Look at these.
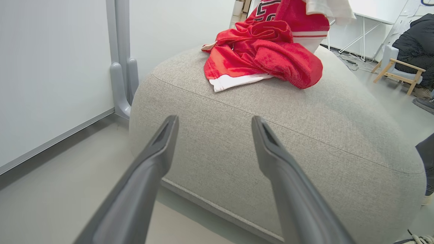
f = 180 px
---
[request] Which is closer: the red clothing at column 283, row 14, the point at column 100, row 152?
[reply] The red clothing at column 283, row 14.
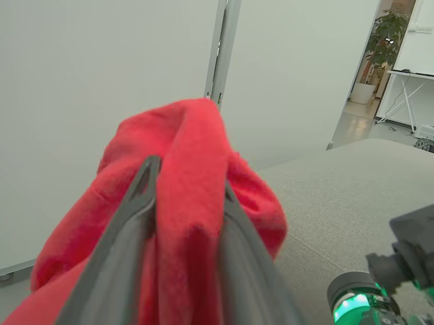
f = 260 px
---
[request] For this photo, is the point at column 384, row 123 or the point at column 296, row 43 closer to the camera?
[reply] The point at column 296, row 43.
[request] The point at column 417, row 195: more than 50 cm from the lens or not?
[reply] Yep.
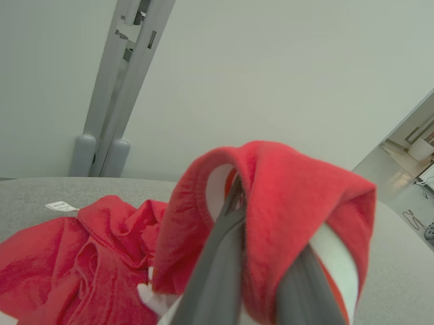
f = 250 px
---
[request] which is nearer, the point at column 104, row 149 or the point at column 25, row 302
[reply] The point at column 25, row 302.
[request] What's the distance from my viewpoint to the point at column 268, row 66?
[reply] 60.6 cm.
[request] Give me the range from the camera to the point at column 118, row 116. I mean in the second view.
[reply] 59.6 cm.
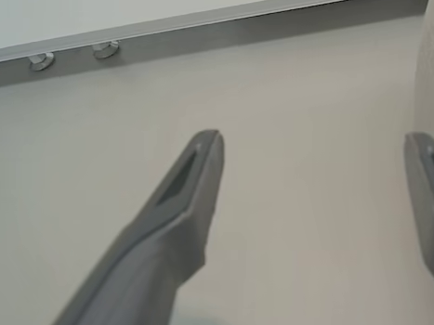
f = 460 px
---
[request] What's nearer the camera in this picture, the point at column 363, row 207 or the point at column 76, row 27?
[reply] The point at column 363, row 207.
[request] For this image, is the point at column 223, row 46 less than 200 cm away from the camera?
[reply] Yep.
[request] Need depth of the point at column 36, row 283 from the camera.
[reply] 51.6 cm.
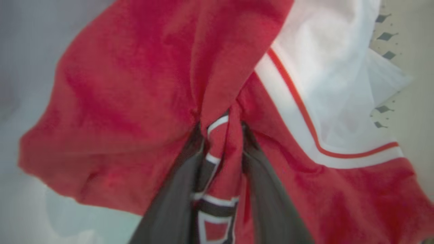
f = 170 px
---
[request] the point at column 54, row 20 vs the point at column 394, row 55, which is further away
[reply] The point at column 54, row 20.
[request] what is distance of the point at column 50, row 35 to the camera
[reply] 14.0 cm.
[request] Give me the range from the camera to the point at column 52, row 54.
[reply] 14.0 cm.
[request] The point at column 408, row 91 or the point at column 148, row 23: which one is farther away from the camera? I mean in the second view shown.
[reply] The point at column 408, row 91.
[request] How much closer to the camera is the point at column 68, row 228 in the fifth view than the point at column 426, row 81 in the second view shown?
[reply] 335.9 cm.
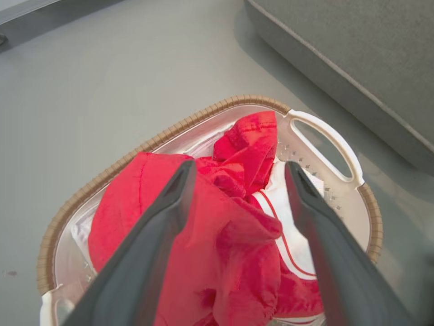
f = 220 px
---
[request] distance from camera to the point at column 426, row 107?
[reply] 27.3 cm.
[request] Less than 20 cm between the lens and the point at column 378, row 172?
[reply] Nope.
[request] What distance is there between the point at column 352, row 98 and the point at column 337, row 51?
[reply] 8.9 cm.
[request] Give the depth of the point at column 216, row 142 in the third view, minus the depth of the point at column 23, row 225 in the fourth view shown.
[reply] 17.2 cm.
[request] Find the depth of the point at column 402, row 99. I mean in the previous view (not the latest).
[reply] 11.3 cm.
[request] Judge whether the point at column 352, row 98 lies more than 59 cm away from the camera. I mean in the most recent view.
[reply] Nope.
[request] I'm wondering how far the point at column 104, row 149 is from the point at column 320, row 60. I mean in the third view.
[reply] 60.2 cm.
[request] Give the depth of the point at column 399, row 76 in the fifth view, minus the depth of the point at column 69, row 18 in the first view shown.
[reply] -26.2 cm.
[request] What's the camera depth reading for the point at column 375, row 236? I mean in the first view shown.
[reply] 28.8 cm.
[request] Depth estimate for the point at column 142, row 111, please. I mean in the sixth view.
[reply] 41.4 cm.
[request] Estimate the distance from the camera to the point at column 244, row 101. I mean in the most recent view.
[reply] 25.9 cm.
